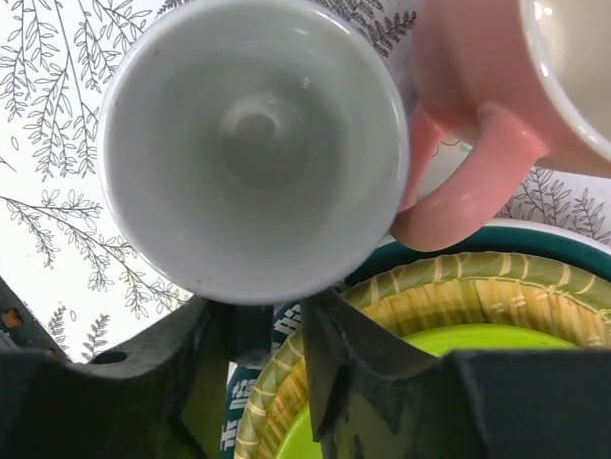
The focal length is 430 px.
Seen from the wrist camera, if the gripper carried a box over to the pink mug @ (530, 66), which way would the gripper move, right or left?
right
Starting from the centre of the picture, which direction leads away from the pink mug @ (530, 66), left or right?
left
